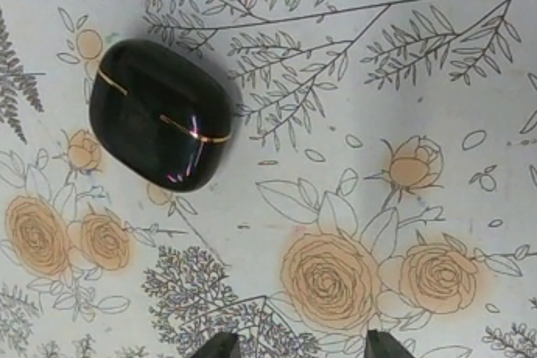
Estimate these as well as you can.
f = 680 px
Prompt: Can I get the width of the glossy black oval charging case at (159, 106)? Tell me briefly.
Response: Something like 2.0 inches.

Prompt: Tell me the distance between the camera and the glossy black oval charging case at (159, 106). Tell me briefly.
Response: Somewhere near 8.8 inches.

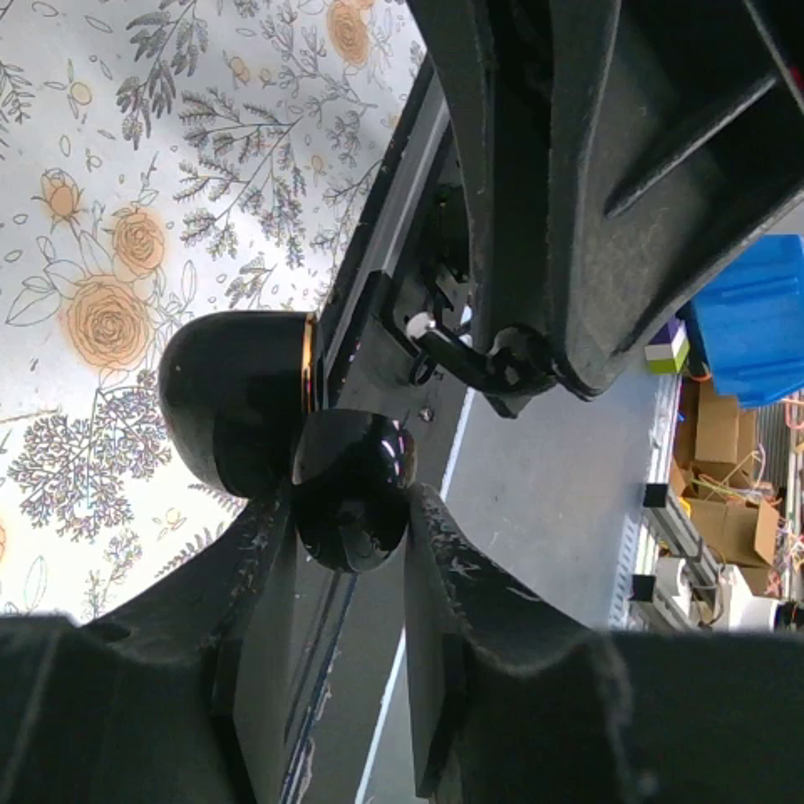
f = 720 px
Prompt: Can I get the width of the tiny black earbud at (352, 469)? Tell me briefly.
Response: Something like 0.8 inches.

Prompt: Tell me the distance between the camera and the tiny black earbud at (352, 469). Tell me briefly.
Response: Somewhere near 4.7 inches.

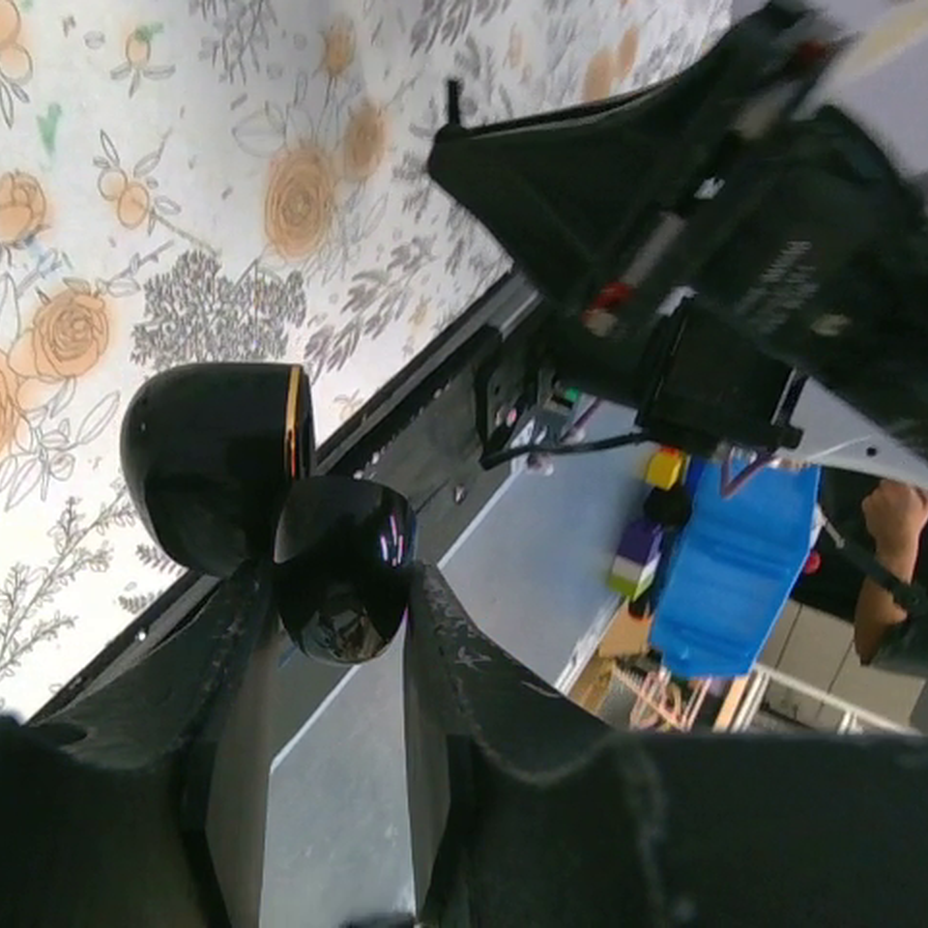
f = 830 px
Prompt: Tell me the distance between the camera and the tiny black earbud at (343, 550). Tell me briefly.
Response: Somewhere near 4.8 inches.

